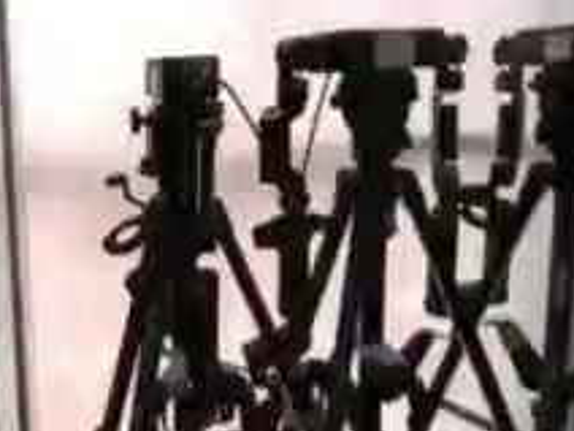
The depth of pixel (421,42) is 124.7 centimetres.
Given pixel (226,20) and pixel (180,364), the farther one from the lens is pixel (226,20).
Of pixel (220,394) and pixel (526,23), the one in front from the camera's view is pixel (220,394).
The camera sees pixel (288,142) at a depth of 115.9 centimetres.
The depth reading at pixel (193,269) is 104.4 centimetres.
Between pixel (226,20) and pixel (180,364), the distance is 70.4 centimetres.
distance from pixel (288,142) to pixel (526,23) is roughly 73.4 centimetres
